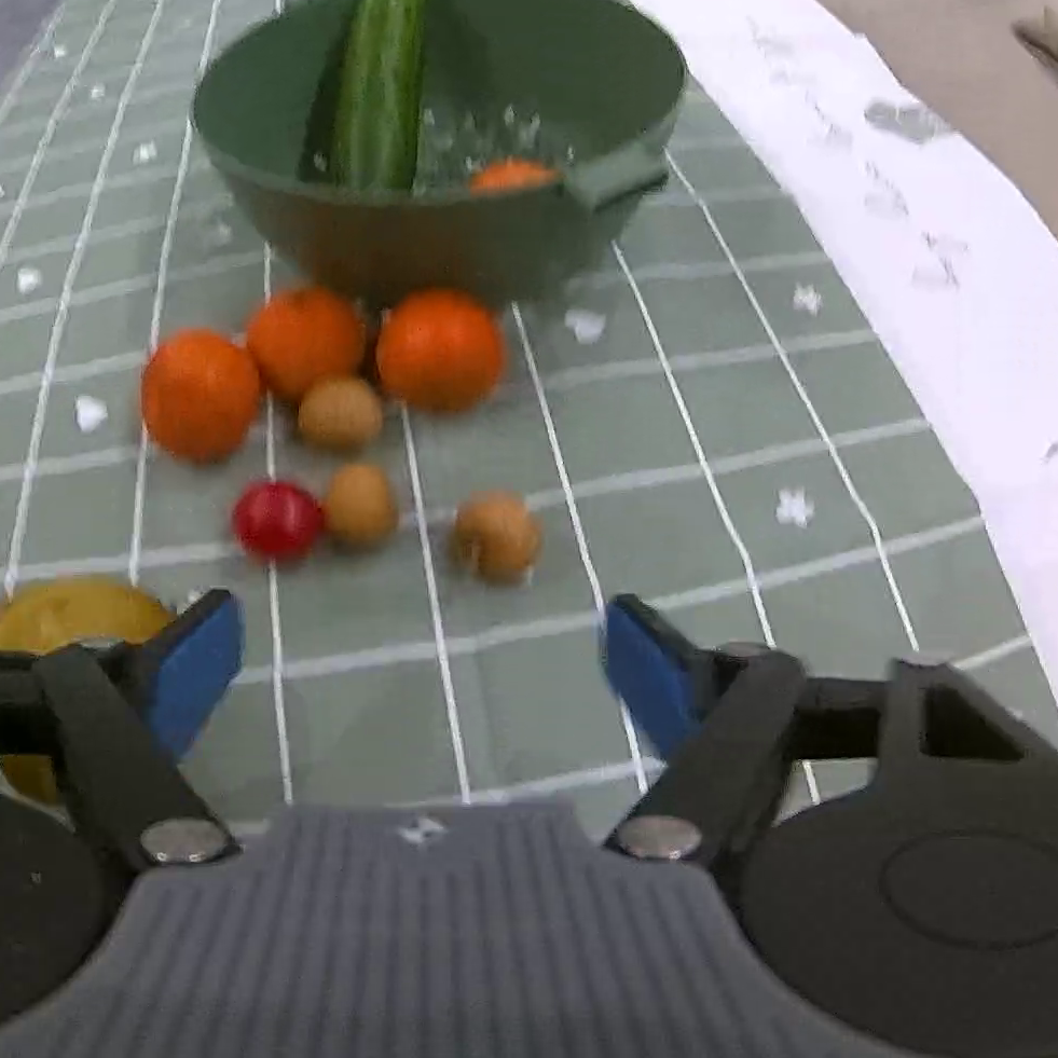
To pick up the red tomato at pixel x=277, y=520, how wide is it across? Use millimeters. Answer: 28 mm, roughly.
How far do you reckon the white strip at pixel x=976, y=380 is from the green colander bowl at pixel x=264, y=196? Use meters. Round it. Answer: Around 0.28 m, point to point.
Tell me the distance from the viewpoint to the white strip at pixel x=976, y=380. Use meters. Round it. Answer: Roughly 0.27 m from the viewpoint.
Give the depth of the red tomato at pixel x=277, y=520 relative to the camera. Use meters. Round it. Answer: Its depth is about 0.24 m.
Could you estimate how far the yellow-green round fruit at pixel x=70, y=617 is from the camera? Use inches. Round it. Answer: I'd estimate 7 in.
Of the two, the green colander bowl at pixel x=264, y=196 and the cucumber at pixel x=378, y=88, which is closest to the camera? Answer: Pretty sure it's the green colander bowl.
